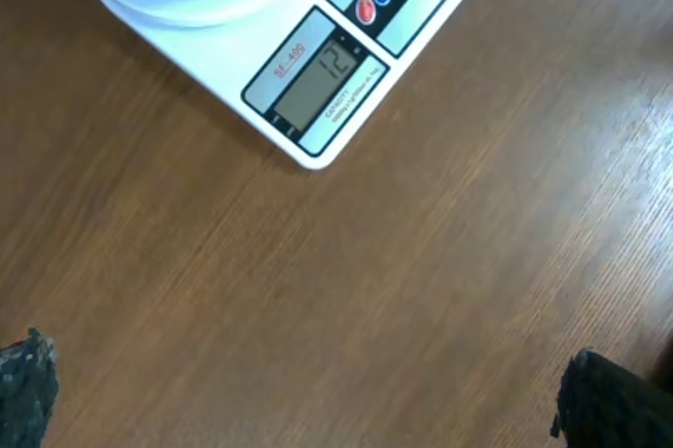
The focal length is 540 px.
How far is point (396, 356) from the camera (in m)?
0.306
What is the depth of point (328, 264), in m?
0.311
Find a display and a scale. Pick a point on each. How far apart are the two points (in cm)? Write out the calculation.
Display: at (333, 66), depth ≈ 30.4 cm
Scale: at (299, 42), depth ≈ 30.2 cm
Offset in the image plane ≈ 2.2 cm
Depth offset = 30.4 − 30.2 = 0.2 cm
Straight-line distance = √(offset in the image plane² + depth offset²) = √(2.2² + 0.2²) = 2.2 cm
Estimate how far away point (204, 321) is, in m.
0.307
